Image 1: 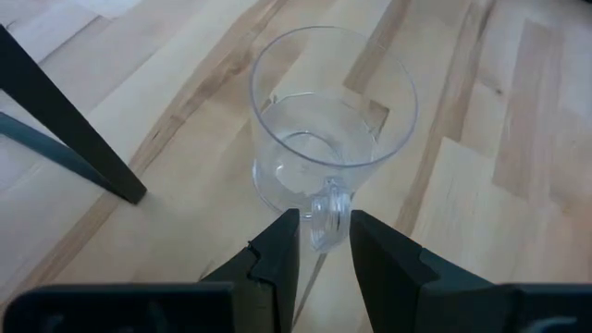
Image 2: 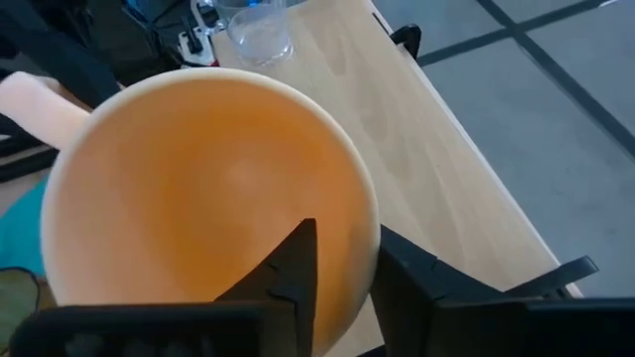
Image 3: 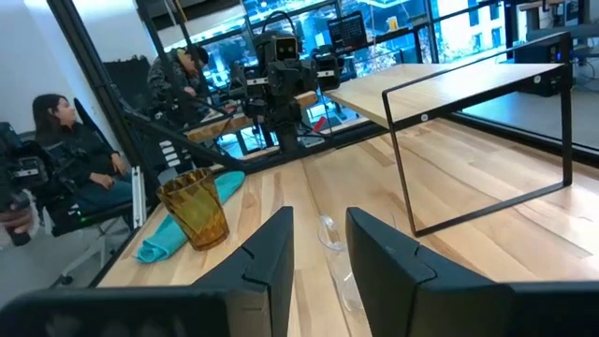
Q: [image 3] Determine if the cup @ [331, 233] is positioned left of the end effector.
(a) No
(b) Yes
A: a
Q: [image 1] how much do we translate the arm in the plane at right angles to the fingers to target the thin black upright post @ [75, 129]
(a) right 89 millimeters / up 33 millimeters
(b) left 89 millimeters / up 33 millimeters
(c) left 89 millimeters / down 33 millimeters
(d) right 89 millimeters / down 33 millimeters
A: b
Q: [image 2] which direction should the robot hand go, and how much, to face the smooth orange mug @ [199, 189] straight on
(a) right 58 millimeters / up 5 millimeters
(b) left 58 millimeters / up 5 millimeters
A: b
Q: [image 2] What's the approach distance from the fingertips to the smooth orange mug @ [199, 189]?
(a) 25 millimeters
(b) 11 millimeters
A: a
